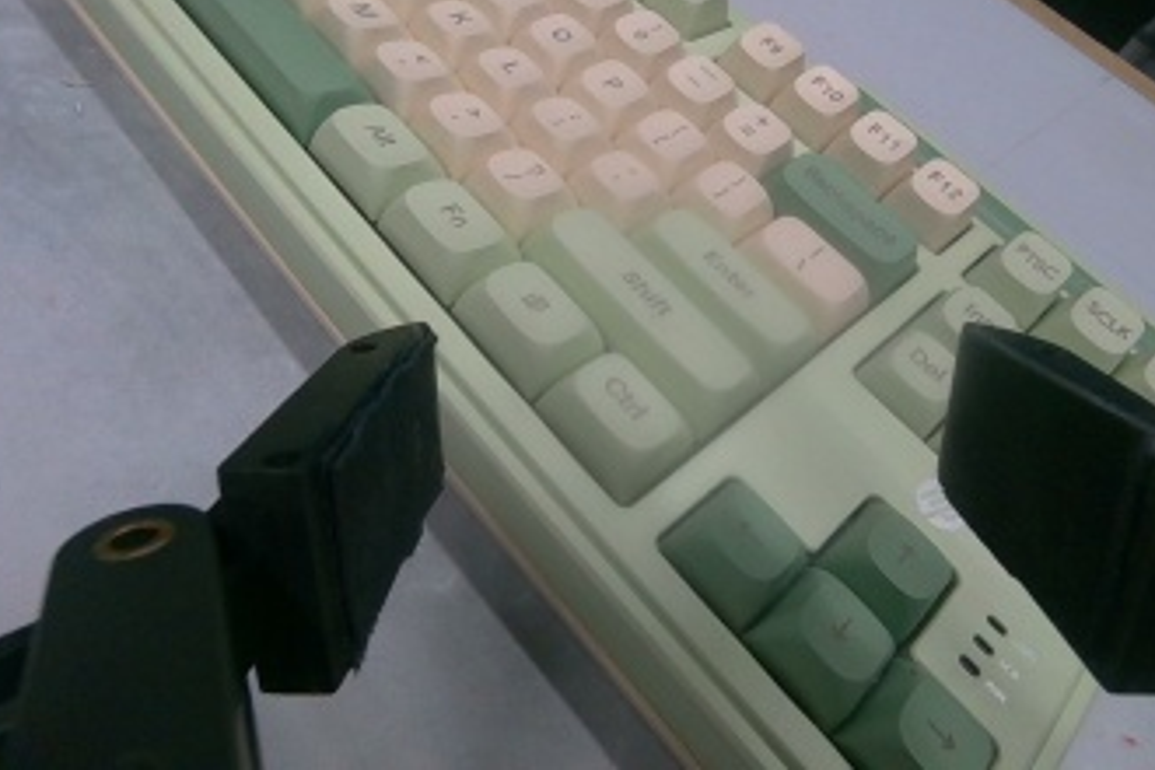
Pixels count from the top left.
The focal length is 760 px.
Query: Turned a quarter turn counterclockwise, would the green space bar sit above the Ctrl key seen at column 614, row 421 in the picture?
Result: no
Query: With only rightward moves allowed in the camera's view, which of the Ctrl key seen at column 614, row 421 or the green space bar should be moved to close the gap between them?
Result: the green space bar
Query: To drag a selection box from the center of the green space bar to the center of the Ctrl key seen at column 614, row 421 in top-origin pixel coordinates, would the y displacement be positive or negative?
Result: positive
